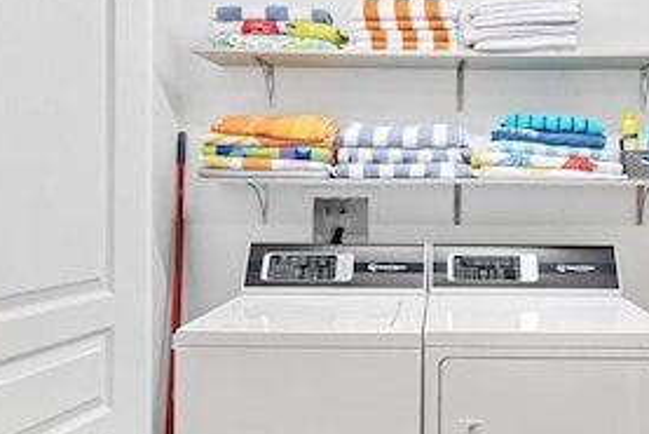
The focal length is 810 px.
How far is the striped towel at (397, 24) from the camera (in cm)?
266.4
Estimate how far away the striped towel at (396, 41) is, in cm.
267.0
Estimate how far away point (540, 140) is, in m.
2.709
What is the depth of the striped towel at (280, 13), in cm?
266.2
